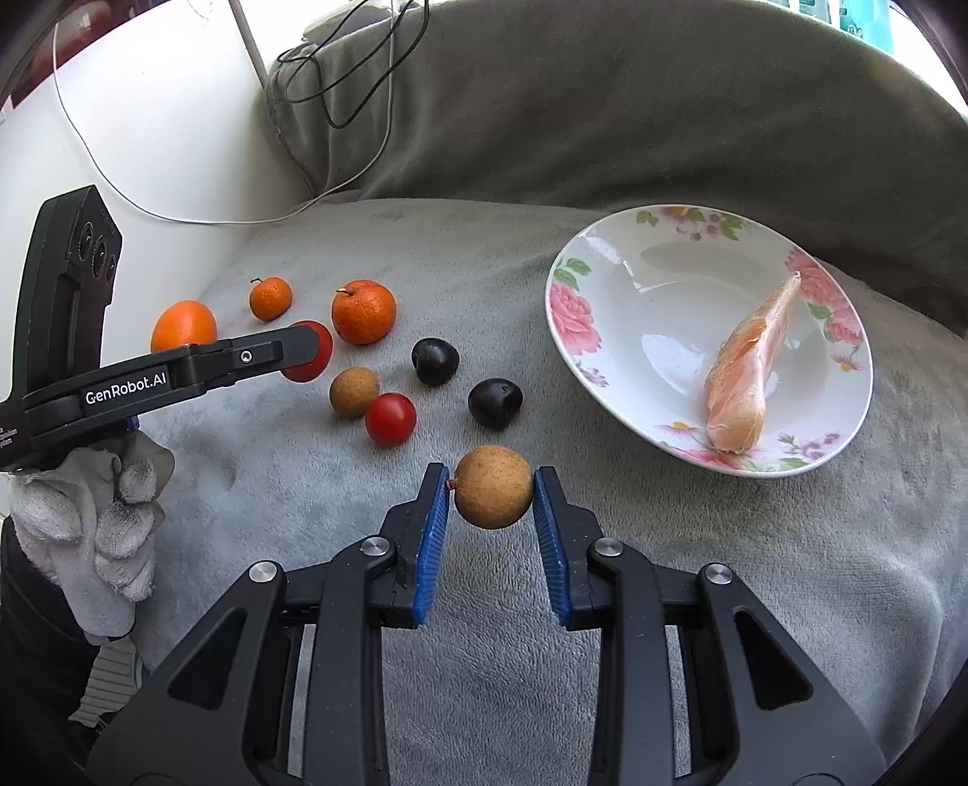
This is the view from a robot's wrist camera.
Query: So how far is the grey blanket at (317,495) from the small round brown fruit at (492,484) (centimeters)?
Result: 10 cm
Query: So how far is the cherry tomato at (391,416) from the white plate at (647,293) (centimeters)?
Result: 15 cm
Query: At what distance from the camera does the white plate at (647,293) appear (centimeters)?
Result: 19 cm
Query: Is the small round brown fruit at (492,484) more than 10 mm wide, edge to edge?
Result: yes
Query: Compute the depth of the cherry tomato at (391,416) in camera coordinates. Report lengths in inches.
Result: 6 in
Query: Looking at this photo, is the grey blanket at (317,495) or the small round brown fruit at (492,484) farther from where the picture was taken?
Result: the grey blanket
